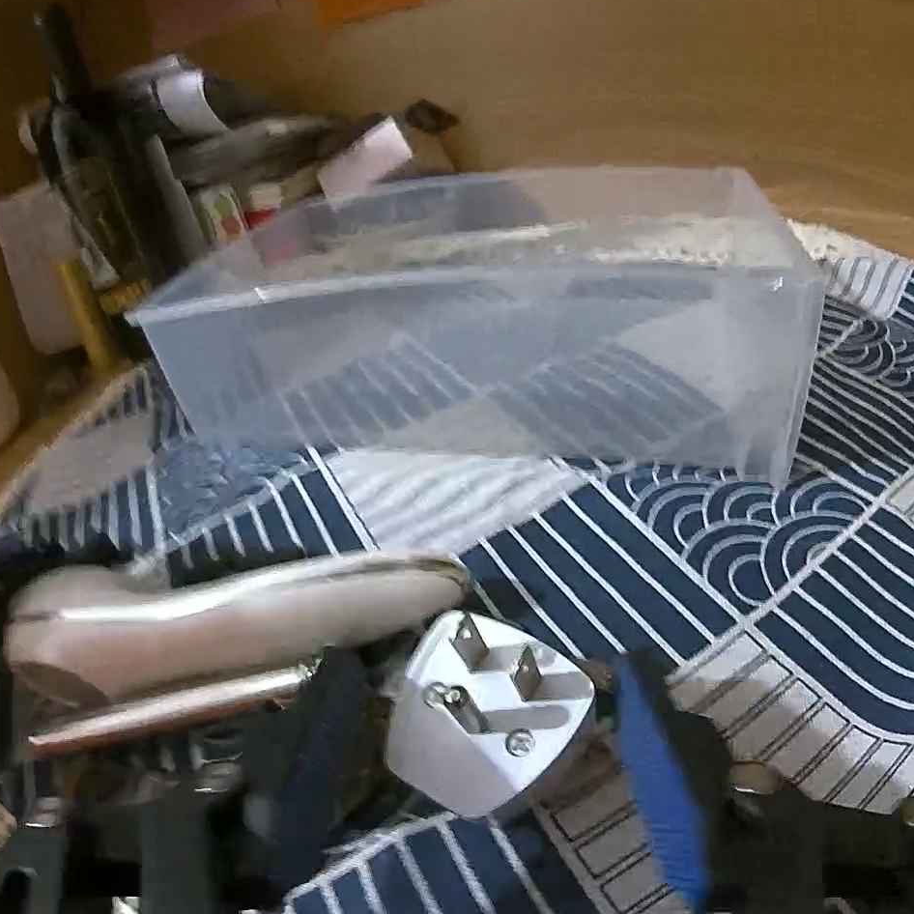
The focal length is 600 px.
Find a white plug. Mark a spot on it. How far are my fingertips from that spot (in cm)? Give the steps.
Where the fingertips would meet: pixel (488, 683), depth ≈ 12.9 cm
White plug: pixel (495, 713), depth ≈ 10.8 cm
Forward = object depth - fingertip depth = 10.8 - 12.9 = -2.1 cm
Right of the fingertips ≈ 0.1 cm
Down from the fingertips ≈ 0.0 cm
Distance = sqrt(forward^2 + right^2 + down^2) = sqrt((-2.1)^2 + 0.1^2 + 0.0^2) = 2.1 cm
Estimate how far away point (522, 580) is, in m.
0.174
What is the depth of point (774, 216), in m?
0.179
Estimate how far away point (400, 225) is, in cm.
32.2
